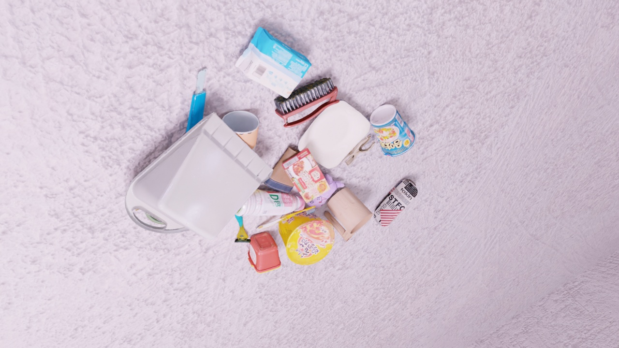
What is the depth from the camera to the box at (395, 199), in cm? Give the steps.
Edge pixels: (413, 181), (376, 221)
Actual size across the line of sight ≈ 16.7 cm
Apparent size = √((413 - 376)² + (221 - 181)²) = 54 px
Focal length ≈ 440 px
Depth = focal length × actual size / apparent size = 440 × 16.7 / 54 = 136.1 cm
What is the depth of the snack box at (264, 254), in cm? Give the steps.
Edge pixels: (264, 231), (264, 272)
Actual size across the line of sight ≈ 11.1 cm
Apparent size = 272 - 231 = 41 px
Depth = focal length × actual size / apparent size = 440 × 11.1 / 41 = 119.1 cm
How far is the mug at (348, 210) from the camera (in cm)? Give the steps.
Edge pixels: (331, 197), (360, 228)
Actual size across the line of sight ≈ 11.9 cm
Apparent size = √((360 - 331)² + (228 - 197)²) = 42 px
Depth = focal length × actual size / apparent size = 440 × 11.9 / 42 = 124.7 cm
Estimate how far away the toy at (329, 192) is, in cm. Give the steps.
Edge pixels: (329, 174), (309, 206)
Actual size across the line of sight ≈ 10.2 cm
Apparent size = √((329 - 309)² + (206 - 174)²) = 38 px
Depth = focal length × actual size / apparent size = 440 × 10.2 / 38 = 118.1 cm
